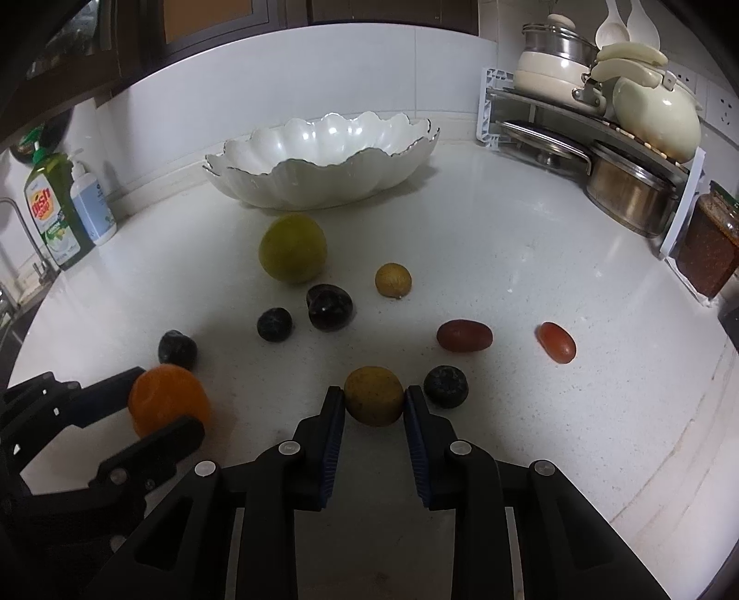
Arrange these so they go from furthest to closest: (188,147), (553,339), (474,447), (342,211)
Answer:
(188,147), (342,211), (553,339), (474,447)

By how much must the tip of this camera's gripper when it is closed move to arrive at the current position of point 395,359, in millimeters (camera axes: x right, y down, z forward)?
(11, -14, 23)

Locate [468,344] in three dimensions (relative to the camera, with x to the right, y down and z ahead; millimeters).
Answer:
(50, 14, 144)

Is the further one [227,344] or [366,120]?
[366,120]

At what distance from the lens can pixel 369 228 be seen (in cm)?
24.1

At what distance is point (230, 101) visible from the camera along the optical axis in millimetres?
318

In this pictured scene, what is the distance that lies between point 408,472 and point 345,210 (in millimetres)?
236

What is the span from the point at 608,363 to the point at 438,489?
155 mm

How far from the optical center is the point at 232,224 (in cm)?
26.9

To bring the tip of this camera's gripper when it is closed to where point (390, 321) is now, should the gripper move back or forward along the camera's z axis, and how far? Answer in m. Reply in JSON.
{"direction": "forward", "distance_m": 0.041}

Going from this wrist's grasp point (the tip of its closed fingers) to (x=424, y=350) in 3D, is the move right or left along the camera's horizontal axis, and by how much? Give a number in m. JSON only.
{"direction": "right", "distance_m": 0.027}

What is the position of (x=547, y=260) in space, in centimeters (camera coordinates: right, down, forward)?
(14.9, -4.9, 20.9)

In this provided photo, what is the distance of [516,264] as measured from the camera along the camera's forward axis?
8.04 inches

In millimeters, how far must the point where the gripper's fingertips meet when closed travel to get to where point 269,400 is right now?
57

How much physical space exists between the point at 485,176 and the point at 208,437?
411 millimetres

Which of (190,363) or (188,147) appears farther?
(188,147)

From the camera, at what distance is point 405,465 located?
11.4 centimetres

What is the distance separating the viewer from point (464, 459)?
69mm

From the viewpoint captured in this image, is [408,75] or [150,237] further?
[408,75]

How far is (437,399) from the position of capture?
12.7 centimetres

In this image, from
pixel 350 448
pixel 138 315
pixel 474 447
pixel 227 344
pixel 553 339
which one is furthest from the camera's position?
pixel 138 315

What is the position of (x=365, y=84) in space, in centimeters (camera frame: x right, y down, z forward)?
(-1.4, -39.8, 36.6)

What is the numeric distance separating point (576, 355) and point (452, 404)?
0.093 metres

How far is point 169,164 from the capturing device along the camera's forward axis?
1.149 feet

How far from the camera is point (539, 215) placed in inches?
10.34

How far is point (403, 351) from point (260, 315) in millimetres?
96

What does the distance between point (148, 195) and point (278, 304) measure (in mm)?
443
